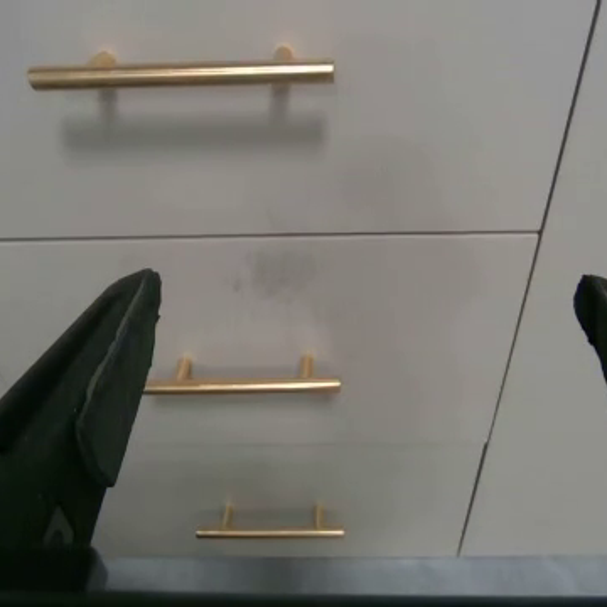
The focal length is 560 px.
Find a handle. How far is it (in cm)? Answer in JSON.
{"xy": [100, 75], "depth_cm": 24.1}
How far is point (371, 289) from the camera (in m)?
0.35
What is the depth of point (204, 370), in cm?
39.6
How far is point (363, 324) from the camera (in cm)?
36.7
